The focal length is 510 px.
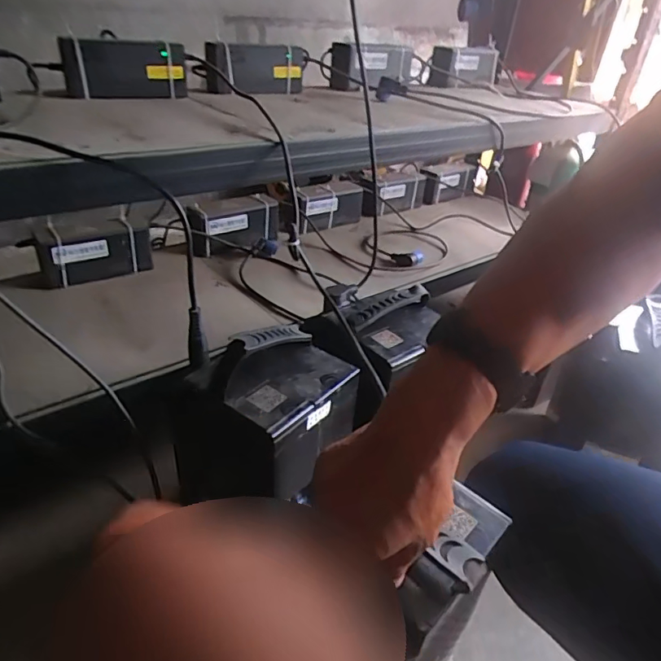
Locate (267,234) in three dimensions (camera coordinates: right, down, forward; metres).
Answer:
(-0.133, -0.202, 1.068)

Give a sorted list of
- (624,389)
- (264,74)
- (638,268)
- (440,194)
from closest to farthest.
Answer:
(638,268) < (624,389) < (264,74) < (440,194)

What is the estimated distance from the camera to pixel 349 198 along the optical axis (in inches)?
45.17

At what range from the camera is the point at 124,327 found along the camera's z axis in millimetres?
762

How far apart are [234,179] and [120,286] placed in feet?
1.187

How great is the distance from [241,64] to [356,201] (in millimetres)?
392

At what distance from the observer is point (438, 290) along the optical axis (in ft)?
3.345

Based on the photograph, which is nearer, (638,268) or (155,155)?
(638,268)

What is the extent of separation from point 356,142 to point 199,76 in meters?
0.395

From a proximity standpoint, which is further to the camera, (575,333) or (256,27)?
(256,27)

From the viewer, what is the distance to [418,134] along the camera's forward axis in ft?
2.570

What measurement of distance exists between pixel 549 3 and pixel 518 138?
73.7 centimetres

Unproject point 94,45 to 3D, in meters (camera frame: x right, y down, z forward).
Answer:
(-0.332, -0.401, 0.712)

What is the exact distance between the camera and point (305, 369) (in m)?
0.602

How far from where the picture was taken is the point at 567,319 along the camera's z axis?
30.8cm

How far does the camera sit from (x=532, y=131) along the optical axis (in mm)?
975

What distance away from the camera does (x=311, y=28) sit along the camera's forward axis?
1.590 m

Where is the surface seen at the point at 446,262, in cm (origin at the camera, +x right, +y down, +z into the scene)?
(23.8, -14.0, 103.9)

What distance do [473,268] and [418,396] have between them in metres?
0.802

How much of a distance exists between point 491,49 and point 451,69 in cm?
14.8

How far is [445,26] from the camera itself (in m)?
1.902

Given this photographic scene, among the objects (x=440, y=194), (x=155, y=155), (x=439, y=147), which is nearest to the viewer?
(x=155, y=155)
